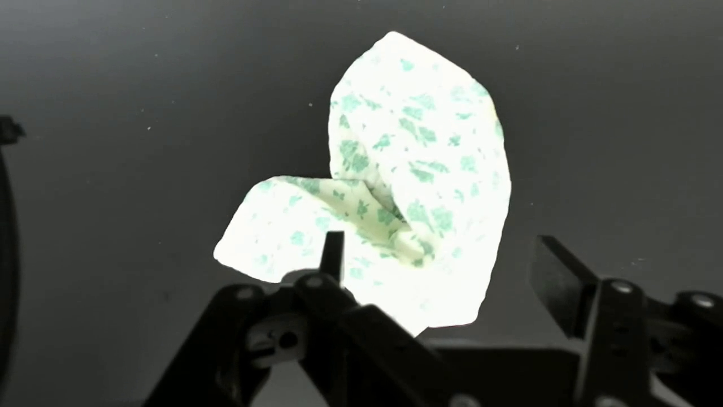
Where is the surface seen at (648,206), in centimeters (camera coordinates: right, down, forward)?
(22.2, 0.0, 32.5)

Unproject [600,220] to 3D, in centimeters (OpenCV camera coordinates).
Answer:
(18.8, 1.2, 33.0)

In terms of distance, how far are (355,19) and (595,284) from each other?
0.730 feet

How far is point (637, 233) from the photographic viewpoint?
0.334m

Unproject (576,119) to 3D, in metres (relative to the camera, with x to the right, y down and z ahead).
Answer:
(0.153, -0.062, 0.299)

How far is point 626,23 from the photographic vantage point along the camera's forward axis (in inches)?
10.78

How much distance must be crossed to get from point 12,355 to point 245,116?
13.48 inches

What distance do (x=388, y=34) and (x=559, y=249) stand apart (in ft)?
0.627

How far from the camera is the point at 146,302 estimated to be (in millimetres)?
371

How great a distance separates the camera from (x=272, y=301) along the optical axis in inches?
4.64

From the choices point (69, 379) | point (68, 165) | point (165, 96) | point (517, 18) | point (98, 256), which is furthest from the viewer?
point (69, 379)

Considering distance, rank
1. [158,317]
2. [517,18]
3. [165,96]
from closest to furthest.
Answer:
[517,18], [165,96], [158,317]

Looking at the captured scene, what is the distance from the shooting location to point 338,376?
100 mm

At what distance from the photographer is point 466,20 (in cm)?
27.4

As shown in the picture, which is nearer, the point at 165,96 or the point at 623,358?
the point at 623,358

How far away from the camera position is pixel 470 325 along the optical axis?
373 mm

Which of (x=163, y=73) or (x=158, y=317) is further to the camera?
(x=158, y=317)

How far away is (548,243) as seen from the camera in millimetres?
153

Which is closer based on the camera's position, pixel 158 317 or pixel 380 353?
pixel 380 353

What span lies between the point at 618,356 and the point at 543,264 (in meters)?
0.073

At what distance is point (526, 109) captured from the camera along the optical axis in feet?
0.974

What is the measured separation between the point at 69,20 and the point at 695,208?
1.562 ft

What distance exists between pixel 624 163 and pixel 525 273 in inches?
4.49
